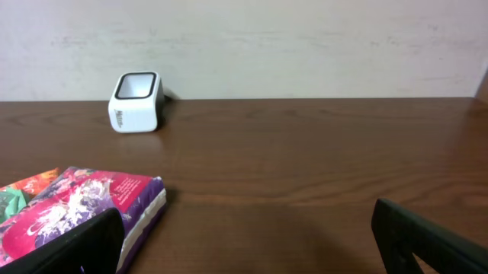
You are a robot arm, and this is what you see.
is the white barcode scanner down or up from the teal packet @ [14, 198] in the photo? one word answer
Answer: up
The small orange packet @ [33, 185]: which way does the white barcode scanner have to move to get there, right or left?
Answer: left
If the goal is to move the gripper away from the teal packet @ [14, 198], is the correct sideways direction left or right?
Answer: right
What is the depth of the small orange packet @ [33, 185] relative to the white barcode scanner, as seen from the camera: closer or farther?
Answer: closer
Compared with the teal packet @ [14, 198], is the white barcode scanner closer to the camera or farther from it?
Answer: farther
Picture-wise, is the small orange packet @ [33, 185] up or down from the white barcode scanner?
Answer: down
